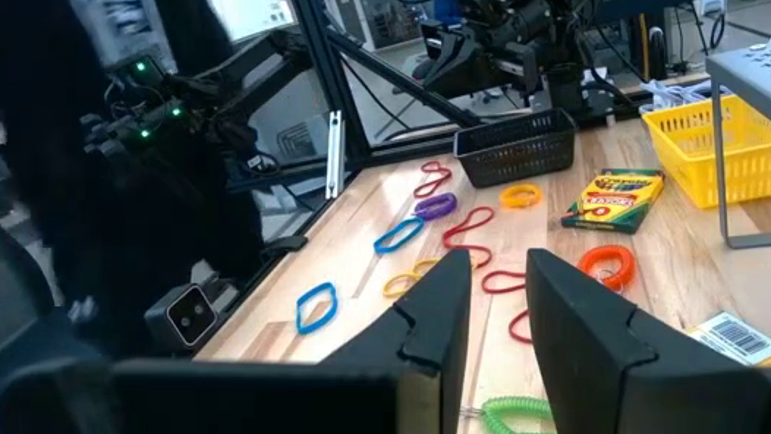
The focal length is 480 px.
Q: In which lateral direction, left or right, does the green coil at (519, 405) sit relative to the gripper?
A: right
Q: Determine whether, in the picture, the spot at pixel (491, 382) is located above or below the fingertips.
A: below
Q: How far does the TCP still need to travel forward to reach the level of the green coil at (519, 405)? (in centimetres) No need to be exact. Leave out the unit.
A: 13
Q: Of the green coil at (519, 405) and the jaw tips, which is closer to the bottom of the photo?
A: the green coil at (519, 405)
